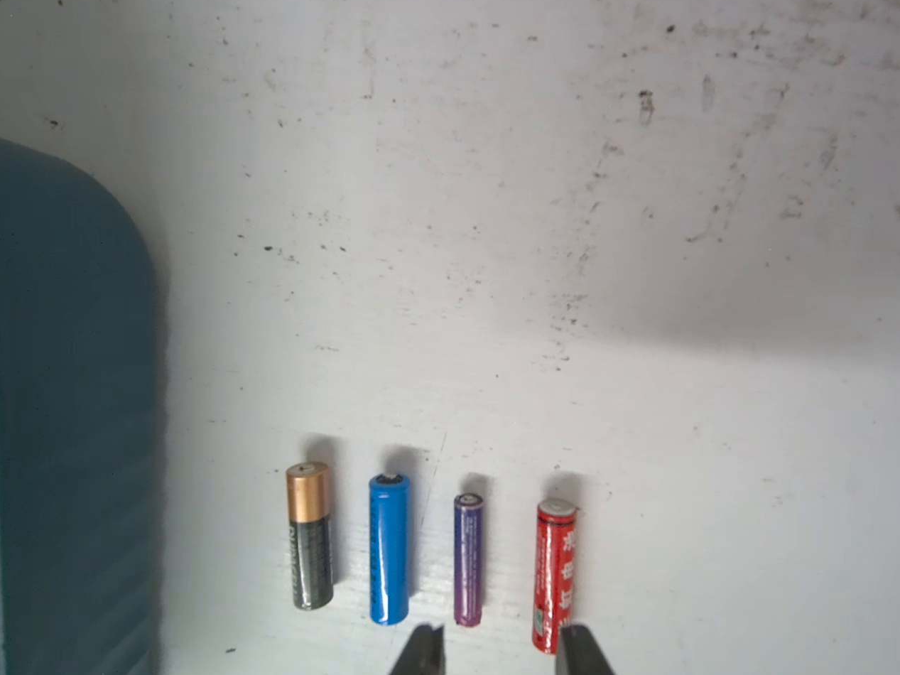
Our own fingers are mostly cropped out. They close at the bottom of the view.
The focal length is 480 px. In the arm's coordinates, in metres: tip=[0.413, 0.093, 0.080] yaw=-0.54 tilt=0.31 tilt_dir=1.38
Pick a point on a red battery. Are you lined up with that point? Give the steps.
Red battery: pixel (555, 537)
Going straight down, the gripper lands at: (512, 500)
Gap right in the image: about 0.014 m
Gap up in the image: about -0.007 m
Image right, in the arm's axes = (cos(yaw), sin(yaw)) = (cos(-0.54), sin(-0.54)) = (0.858, -0.514)
Image up, in the arm's axes = (-sin(yaw), cos(yaw)) = (0.514, 0.858)
Move = gap right * image right + gap up * image up = 0.014 * (0.858, -0.514) + (-0.007) * (0.514, 0.858) = (0.008, -0.013) m
New position = tip + move = (0.413, 0.093) + (0.008, -0.013) = (0.421, 0.080) m
Distance to move = sqrt(0.008^2 + (-0.013)^2) = 0.015 m
Lined up (within 0.02 m)? 0.015 < 0.02, so yes
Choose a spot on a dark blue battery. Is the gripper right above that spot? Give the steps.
Dark blue battery: pixel (390, 487)
Going straight down, the gripper lands at: (512, 500)
Gap right in the image: about -0.041 m
Gap up in the image: about 0.006 m
Image right, in the arm's axes = (cos(yaw), sin(yaw)) = (cos(-0.54), sin(-0.54)) = (0.858, -0.514)
Image up, in the arm's axes = (-sin(yaw), cos(yaw)) = (0.514, 0.858)
Move = gap right * image right + gap up * image up = -0.041 * (0.858, -0.514) + 0.006 * (0.514, 0.858) = (-0.032, 0.026) m
New position = tip + move = (0.413, 0.093) + (-0.032, 0.026) = (0.381, 0.119) m
Distance to move = sqrt((-0.032)^2 + 0.026^2) = 0.041 m
Lined up (within 0.02 m)? 0.041 >= 0.02, so no
